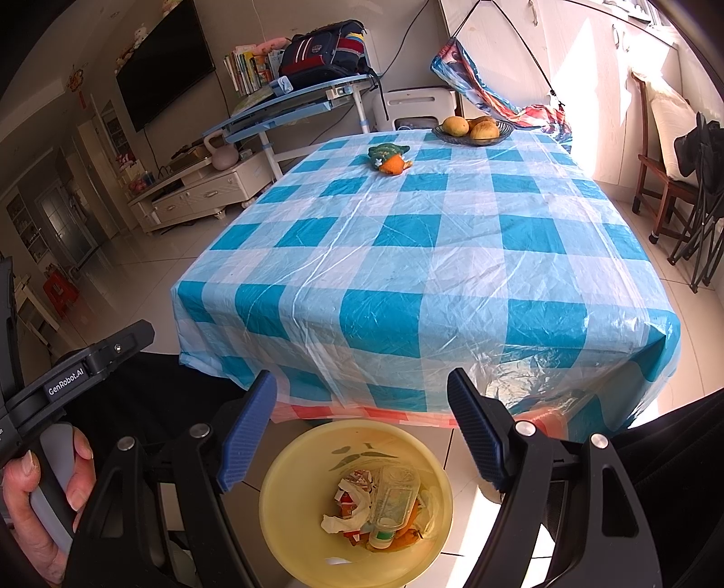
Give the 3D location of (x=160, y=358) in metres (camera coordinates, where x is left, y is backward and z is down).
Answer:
(0.313, -0.343, 0.087)

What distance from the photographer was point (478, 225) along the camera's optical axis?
221 mm

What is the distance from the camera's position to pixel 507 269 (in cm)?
17.6

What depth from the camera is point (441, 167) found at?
0.333 meters

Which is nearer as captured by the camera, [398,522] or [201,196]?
[398,522]

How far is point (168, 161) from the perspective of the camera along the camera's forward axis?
178.7cm

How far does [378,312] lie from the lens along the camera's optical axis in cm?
18.1

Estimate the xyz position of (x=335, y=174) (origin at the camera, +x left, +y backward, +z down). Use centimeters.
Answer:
(4.1, -39.0, -19.5)

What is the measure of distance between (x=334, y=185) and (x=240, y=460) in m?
0.358

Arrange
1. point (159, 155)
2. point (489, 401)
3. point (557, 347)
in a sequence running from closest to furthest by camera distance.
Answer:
point (489, 401), point (557, 347), point (159, 155)

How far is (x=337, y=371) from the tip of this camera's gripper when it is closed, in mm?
119

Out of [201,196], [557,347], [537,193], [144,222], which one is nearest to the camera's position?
[557,347]

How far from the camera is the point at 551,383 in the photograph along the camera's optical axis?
0.166m

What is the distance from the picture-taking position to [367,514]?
0.351m

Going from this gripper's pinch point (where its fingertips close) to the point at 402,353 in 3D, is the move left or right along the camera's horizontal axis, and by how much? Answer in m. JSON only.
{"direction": "right", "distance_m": 0.026}

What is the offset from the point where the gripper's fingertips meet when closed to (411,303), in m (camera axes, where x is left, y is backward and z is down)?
(-0.030, -0.047, -0.036)

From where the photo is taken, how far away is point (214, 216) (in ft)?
5.587

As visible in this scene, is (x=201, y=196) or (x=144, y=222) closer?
(x=201, y=196)

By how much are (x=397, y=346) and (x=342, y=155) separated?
409mm

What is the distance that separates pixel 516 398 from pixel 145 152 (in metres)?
3.108

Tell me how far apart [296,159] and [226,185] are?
454 mm

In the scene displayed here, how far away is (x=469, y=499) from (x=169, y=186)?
2.467 meters

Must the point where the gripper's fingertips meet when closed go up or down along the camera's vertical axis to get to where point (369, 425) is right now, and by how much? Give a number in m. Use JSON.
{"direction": "down", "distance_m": 0.104}

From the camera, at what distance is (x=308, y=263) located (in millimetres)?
236

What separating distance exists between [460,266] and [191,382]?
39.5cm

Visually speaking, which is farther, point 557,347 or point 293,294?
point 293,294

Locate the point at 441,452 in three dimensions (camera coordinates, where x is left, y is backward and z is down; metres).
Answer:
(-0.155, -0.476, 0.293)
